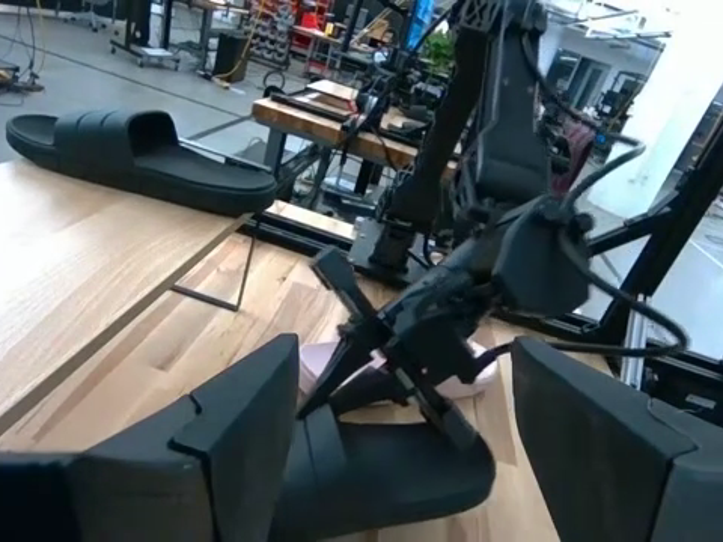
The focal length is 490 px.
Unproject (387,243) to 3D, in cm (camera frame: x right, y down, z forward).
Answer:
(4.1, -4.3, 75.7)

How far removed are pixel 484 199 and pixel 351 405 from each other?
20.2 cm

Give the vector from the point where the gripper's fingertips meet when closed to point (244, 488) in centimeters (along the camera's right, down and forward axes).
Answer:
(-2.9, 1.2, -3.7)

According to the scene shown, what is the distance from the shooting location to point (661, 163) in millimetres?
4050

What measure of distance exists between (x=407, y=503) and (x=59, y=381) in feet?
0.778

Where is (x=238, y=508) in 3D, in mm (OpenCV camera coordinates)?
(-18, 34, 70)

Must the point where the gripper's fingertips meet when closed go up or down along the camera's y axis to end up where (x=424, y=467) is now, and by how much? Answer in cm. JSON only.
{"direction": "down", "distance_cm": 12.6}

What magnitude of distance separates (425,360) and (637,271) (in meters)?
0.508

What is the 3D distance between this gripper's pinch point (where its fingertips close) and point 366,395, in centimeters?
30.4

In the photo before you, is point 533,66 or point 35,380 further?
point 533,66

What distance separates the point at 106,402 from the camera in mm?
421

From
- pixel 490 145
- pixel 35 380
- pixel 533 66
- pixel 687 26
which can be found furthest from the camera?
pixel 687 26

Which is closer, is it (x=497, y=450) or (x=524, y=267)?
(x=524, y=267)

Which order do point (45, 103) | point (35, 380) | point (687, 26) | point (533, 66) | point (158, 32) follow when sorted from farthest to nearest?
point (158, 32)
point (687, 26)
point (45, 103)
point (533, 66)
point (35, 380)

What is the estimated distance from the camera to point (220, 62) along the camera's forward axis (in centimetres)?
517.7

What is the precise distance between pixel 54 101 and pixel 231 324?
12.499ft

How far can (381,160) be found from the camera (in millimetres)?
1764

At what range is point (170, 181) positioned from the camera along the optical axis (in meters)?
0.441

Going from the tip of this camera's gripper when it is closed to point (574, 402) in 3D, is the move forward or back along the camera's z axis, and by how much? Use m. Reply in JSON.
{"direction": "back", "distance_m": 0.032}

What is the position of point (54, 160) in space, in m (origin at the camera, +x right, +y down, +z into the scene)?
(-0.268, -0.097, 0.428)

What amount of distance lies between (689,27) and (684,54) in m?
0.204

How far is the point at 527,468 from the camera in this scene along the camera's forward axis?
1.610 feet

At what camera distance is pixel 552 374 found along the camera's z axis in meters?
0.084

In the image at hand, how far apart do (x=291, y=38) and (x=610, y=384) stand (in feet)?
17.643

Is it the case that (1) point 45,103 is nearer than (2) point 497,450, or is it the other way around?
(2) point 497,450

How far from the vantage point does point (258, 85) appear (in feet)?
17.560

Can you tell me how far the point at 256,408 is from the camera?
0.250 feet
